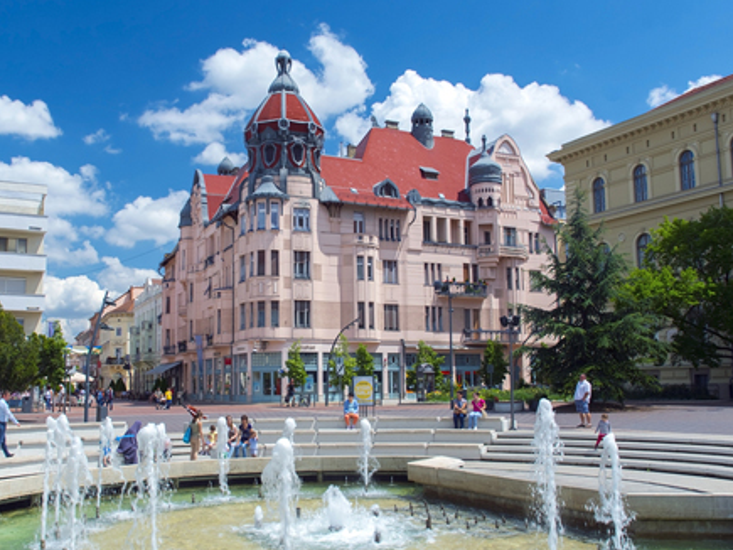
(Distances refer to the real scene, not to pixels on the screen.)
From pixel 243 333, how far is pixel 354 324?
8199 mm

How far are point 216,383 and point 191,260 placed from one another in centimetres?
1464

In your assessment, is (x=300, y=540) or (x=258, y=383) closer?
(x=300, y=540)

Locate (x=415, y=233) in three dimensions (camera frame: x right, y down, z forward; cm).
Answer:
(383, -327, 5690)

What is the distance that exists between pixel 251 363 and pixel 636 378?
27.6m

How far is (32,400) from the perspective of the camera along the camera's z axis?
4681cm

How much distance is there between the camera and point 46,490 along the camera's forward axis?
1295cm

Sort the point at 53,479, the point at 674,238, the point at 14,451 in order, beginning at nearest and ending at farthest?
the point at 53,479 → the point at 14,451 → the point at 674,238

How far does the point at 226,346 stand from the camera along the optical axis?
53.9 m

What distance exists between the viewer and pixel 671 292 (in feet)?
119

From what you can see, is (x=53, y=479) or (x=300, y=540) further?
(x=53, y=479)

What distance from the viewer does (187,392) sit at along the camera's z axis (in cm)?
6249

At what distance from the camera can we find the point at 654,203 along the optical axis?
49.4 metres

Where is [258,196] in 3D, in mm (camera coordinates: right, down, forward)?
(-7729, -5594, 50270)

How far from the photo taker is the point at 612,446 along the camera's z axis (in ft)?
38.4

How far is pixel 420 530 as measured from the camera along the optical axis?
39.1ft

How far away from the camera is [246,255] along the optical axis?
2036 inches

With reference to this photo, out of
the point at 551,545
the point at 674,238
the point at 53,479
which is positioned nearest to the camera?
the point at 551,545

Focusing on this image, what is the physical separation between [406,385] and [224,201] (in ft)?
72.4

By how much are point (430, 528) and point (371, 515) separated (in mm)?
1529

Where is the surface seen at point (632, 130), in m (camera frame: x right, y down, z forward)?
(18.48, -10.03, 51.18)

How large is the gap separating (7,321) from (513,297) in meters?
42.1
